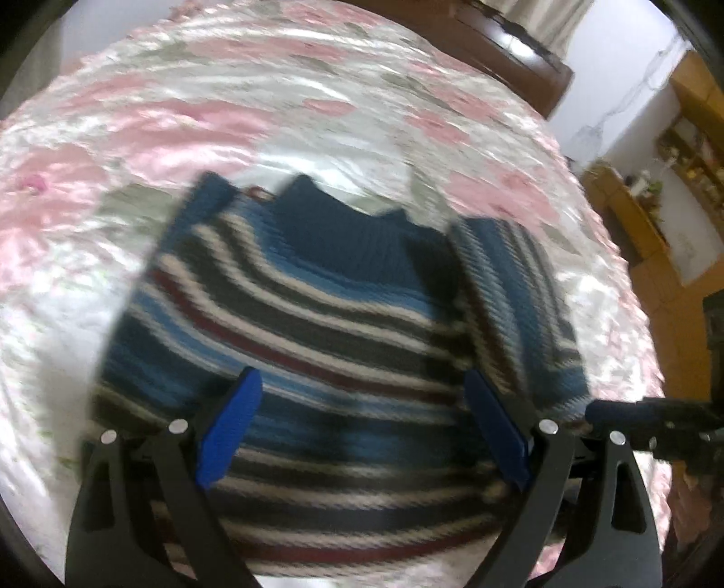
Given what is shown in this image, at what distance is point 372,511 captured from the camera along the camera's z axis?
0.111m

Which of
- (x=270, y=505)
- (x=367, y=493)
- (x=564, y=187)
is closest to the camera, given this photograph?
(x=270, y=505)

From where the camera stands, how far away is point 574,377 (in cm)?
15.9

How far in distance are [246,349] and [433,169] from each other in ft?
1.155

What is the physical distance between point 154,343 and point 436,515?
0.175 m

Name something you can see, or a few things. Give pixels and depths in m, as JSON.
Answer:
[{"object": "sweater", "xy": [317, 326], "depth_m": 0.162}, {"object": "bed", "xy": [181, 113], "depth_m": 0.212}]

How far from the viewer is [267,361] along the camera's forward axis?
0.452ft

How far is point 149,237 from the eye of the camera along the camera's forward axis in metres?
0.149

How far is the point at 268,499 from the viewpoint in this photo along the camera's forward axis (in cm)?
9.6

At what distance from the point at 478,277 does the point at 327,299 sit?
10.2 centimetres

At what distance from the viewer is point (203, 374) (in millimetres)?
116

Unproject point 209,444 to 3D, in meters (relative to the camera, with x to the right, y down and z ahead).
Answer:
(-0.045, 0.042, 0.063)

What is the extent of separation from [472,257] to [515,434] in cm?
13.9

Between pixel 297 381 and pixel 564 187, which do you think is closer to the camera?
pixel 297 381

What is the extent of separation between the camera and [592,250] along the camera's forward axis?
49.6 centimetres

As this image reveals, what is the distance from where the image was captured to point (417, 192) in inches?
12.35

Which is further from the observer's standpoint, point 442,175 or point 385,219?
point 442,175

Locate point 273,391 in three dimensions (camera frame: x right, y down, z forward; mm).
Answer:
(-46, 48, 130)
